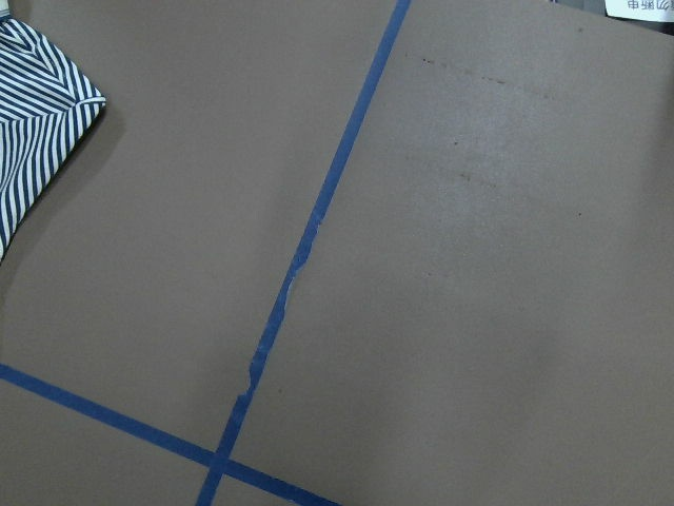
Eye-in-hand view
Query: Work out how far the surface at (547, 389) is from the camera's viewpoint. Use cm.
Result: I'd estimate 32.2 centimeters.
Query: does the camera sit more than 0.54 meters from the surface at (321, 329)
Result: nope
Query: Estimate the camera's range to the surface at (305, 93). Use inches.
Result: The camera is 14.7 inches from the surface at (305, 93).
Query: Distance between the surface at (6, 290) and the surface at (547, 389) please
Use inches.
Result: Around 15.2 inches.
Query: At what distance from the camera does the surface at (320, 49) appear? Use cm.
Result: That's 38.0 centimeters.
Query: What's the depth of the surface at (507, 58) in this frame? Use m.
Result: Somewhere near 0.371 meters.
